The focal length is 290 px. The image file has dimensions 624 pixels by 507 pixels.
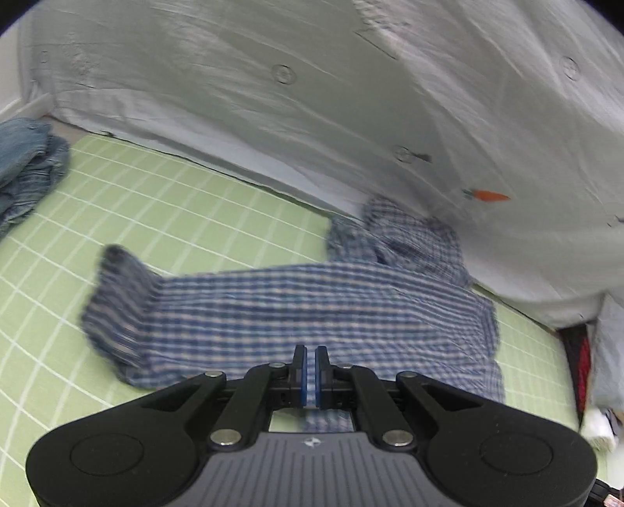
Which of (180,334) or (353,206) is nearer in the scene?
(180,334)

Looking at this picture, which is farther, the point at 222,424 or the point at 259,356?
the point at 259,356

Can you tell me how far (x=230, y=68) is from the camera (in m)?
0.29

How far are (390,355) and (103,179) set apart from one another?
0.41m

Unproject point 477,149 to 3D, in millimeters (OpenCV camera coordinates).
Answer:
(213, -170, 299)

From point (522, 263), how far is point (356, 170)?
33.9 cm

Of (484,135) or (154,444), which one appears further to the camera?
(484,135)

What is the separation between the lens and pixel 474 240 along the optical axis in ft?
1.40

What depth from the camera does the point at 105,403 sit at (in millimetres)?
169

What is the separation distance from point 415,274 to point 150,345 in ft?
0.94

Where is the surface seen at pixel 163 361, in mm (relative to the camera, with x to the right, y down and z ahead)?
(-111, 60, 194)

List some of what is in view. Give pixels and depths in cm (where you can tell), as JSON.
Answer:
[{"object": "blue-and-white checked cotton shirt", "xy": [296, 308], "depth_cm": 25.1}, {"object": "crumpled blue denim garment", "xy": [27, 167]}, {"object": "loose sleeve", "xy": [117, 296]}, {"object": "pale green grid-lined bed sheet", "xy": [176, 202], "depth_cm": 31.9}]

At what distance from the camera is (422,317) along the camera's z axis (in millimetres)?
301

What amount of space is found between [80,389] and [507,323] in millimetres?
616

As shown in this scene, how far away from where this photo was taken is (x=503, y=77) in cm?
21.0

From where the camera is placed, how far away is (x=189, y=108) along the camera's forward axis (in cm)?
34.7

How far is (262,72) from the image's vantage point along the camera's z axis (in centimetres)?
29.7

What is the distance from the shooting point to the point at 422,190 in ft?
1.27
